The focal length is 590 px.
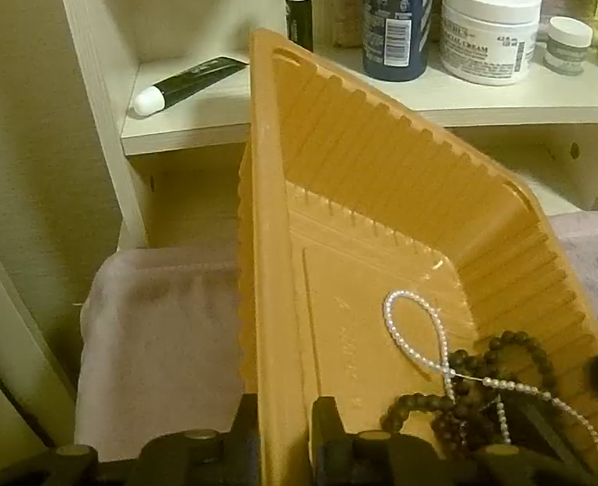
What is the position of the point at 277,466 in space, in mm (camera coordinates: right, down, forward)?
(-5, 47, 117)

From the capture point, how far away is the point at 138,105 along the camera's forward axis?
32.2 cm

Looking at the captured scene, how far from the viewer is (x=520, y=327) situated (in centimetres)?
31.9

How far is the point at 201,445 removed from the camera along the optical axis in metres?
0.097

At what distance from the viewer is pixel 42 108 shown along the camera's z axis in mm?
400

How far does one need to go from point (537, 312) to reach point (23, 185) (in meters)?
0.393

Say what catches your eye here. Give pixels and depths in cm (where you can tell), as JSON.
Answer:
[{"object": "dark bead strand", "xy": [511, 353]}, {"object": "white pearl strand", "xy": [413, 319]}, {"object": "cream shelf", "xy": [581, 107], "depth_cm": 33.9}, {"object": "white jar", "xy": [491, 29], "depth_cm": 32.6}, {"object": "orange tray", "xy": [384, 209], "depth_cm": 34.5}]

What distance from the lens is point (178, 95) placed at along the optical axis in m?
0.337

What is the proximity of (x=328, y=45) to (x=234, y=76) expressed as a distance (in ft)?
0.225

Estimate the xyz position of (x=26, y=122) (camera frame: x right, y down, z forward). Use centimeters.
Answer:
(-20.5, -9.4, 40.4)

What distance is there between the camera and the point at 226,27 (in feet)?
1.248

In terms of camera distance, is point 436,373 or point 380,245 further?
point 380,245

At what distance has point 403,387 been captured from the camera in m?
0.270

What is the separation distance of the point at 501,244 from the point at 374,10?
0.164 meters

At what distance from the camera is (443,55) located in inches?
14.29

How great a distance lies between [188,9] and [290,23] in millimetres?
78

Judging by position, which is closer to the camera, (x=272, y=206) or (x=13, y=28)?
(x=272, y=206)

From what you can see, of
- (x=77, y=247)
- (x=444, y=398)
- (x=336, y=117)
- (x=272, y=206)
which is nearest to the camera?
(x=272, y=206)
